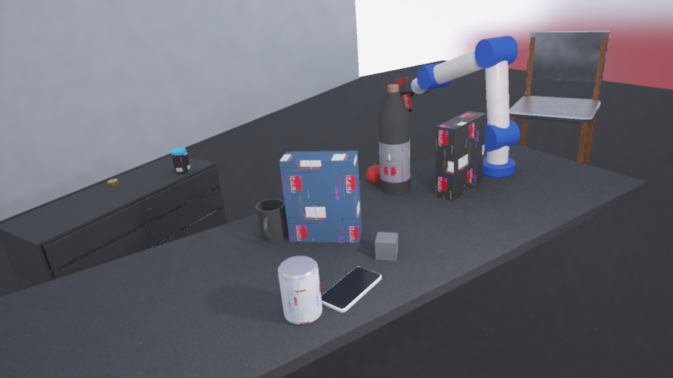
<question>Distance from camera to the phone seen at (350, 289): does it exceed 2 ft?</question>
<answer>Yes.</answer>
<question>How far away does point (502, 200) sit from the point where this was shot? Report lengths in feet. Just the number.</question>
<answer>4.2</answer>
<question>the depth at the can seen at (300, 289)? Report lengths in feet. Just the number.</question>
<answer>2.8</answer>
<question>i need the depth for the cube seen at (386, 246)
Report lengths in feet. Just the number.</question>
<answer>3.4</answer>
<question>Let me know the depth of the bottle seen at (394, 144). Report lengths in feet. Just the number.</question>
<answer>4.3</answer>
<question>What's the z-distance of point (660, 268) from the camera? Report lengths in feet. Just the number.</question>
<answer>6.6</answer>
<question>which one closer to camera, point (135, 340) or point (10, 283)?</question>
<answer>point (135, 340)</answer>
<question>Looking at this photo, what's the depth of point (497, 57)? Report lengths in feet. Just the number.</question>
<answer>4.3</answer>
